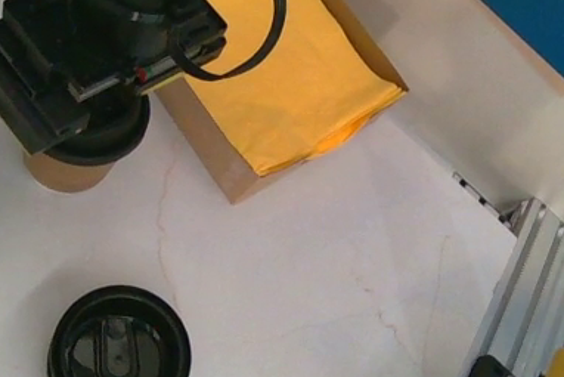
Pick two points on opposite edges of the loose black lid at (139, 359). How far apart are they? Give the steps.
True size: about 9.0 cm
Edge pixels: (47, 359), (189, 359)
Size in pixels = 189 - 47 = 142 px
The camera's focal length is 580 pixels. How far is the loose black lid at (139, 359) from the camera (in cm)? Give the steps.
Depth = focal length * true size / size in pixels = 580 * 9.0 / 142 = 36.8 cm
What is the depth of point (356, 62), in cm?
57.9
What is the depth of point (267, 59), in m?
0.54
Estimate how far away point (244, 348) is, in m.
0.45
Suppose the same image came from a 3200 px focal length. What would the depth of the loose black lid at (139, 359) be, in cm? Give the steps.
Depth = focal length * true size / size in pixels = 3200 * 9.0 / 142 = 202.8 cm
